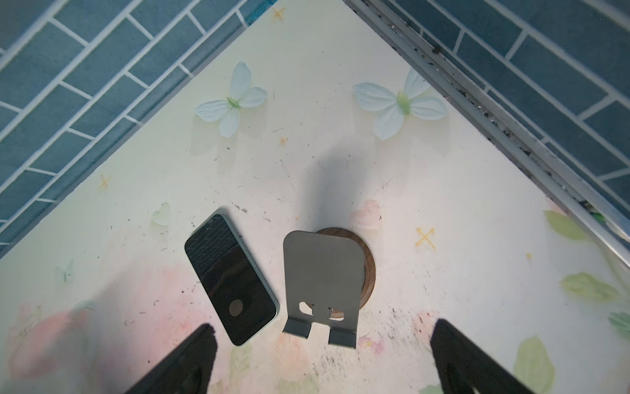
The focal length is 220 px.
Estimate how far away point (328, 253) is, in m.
0.181
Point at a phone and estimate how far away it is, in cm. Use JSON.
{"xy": [243, 301], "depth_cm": 27.2}
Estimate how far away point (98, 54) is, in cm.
30.1
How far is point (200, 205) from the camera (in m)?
0.320
